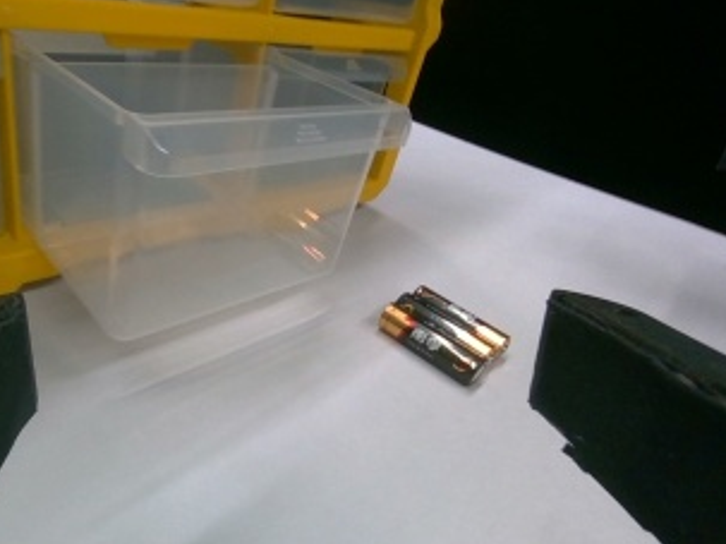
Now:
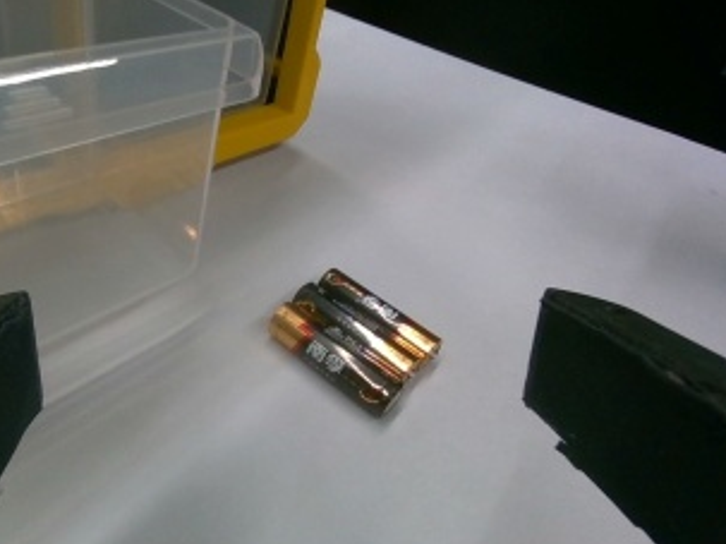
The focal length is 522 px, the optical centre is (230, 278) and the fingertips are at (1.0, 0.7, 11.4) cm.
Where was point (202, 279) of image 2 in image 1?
[323, 287]
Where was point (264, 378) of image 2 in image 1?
[378, 354]
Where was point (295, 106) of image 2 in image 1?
[379, 176]
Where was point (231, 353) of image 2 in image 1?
[351, 336]
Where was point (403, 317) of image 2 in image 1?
[479, 320]
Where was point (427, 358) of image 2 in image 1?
[500, 350]
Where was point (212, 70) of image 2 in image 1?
[370, 128]
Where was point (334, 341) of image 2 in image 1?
[431, 329]
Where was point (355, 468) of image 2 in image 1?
[454, 414]
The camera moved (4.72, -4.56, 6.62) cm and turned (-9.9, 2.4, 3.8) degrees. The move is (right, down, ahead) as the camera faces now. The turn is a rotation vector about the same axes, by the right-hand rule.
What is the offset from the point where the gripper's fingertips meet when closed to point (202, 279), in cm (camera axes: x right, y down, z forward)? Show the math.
In image 1: (323, 287)
Lens distortion: small
Corrected for the turn = (323, 287) rotated by (9.9, -2.4, -3.8) degrees = (299, 191)
Shift in x = 299 - 202 = 97 px
Pixels from centre = 299 - 230 = 69 px
Depth = (focal length * move right - pixels from centre * move ahead) / shift = (522 * 4.72 - 69 * 6.62) / 97 = (2463.84 - 456.78) / 97 = 2007.06 / 97 = 20.7 cm
Right of the camera = (x - centre x) * depth / focal length = (202 - 230) * 20.7 / 522 = -1.1 cm
Down from the camera = (y - centre y) * depth / focal length = (279 - 278) * 20.7 / 522 = 0.0 cm
From the fingertips = (right, down, depth) - fingertips = (-1.1, 0.0, 20.7) - (1.0, 0.7, 11.4) = (-2.1, -0.7, 9.3) cm
Between the fingers? no
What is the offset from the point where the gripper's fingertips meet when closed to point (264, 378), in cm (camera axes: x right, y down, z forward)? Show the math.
In image 1: (378, 354)
Lens distortion: small
Corrected for the turn = (378, 354) rotated by (9.9, -2.4, -3.8) degrees = (355, 254)
Shift in y = 254 - 378 = -124 px
Pixels from centre = 254 - 278 = -24 px
Depth = (focal length * move down - pixels from centre * move ahead) / shift = (522 * (-4.56) - (-24) * 6.62) / (-124) = (-2380.32 - (-158.88)) / (-124) = -2221.44 / (-124) = 17.9 cm
Right of the camera = (x - centre x) * depth / focal length = (264 - 230) * 17.9 / 522 = 1.2 cm
Down from the camera = (y - centre y) * depth / focal length = (378 - 278) * 17.9 / 522 = 3.4 cm
From the fingertips = (right, down, depth) - fingertips = (1.2, 3.4, 17.9) - (1.0, 0.7, 11.4) = (0.2, 2.7, 6.5) cm
Between the fingers? no
